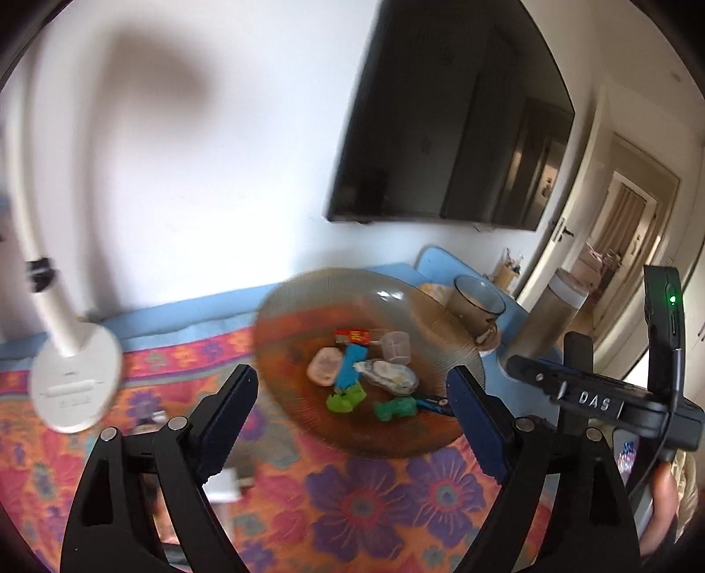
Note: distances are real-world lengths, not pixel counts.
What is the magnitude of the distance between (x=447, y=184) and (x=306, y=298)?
11.32 inches

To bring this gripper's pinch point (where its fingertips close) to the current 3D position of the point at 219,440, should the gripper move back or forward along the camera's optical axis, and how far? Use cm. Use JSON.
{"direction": "back", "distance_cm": 6.0}

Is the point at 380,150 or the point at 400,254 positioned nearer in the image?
the point at 380,150

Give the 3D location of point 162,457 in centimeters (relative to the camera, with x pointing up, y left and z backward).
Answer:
(-4.4, 5.0, -5.0)

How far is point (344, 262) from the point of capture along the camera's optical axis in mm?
525

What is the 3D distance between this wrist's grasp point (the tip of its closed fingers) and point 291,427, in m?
0.171

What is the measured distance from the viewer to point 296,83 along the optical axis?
0.265 metres

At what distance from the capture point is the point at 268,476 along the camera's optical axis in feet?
0.667

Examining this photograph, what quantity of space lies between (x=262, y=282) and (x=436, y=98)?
391 millimetres

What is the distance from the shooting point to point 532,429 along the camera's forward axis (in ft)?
0.203

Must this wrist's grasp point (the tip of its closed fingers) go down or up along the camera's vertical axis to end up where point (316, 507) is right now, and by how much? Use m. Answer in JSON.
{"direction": "down", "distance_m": 0.159}

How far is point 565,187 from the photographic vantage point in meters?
1.197

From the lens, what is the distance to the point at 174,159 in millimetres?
243

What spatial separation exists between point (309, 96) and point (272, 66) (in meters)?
0.069

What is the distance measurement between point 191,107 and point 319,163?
0.669ft

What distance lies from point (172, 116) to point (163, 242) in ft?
0.542

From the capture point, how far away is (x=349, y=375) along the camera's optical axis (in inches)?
12.35

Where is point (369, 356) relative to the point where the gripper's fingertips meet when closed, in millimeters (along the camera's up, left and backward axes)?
(-48, -26, -226)

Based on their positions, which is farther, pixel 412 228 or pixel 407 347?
pixel 412 228

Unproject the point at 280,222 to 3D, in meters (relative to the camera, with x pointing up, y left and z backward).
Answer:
(0.108, 0.105, -0.391)

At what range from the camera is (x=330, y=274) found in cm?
37.4

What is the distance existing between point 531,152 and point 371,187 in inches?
20.87

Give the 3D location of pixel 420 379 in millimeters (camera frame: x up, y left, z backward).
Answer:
(-113, -94, -339)

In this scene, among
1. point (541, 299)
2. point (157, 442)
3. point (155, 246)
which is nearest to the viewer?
point (157, 442)

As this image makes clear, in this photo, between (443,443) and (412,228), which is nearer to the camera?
(443,443)

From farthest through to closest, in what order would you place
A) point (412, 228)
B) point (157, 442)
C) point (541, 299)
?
1. point (412, 228)
2. point (541, 299)
3. point (157, 442)

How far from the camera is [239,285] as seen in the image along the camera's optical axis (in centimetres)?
41.6
